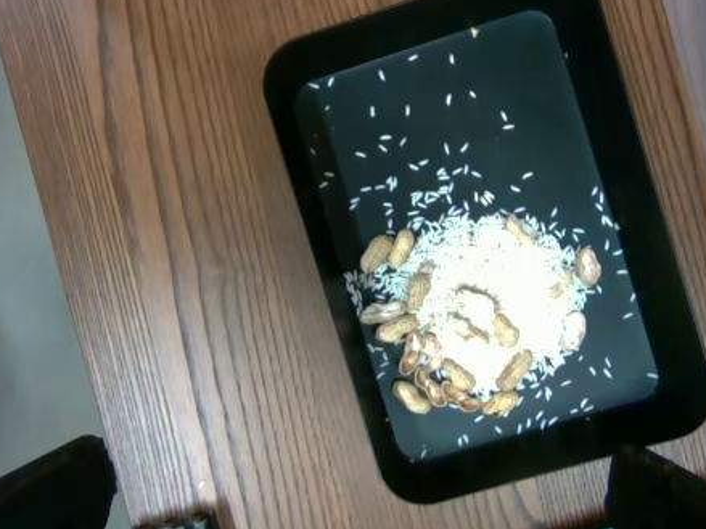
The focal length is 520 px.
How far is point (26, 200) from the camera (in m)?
1.15
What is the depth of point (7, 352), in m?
1.17
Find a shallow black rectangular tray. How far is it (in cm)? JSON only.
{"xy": [494, 462], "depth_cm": 31.9}
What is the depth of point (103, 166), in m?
0.34
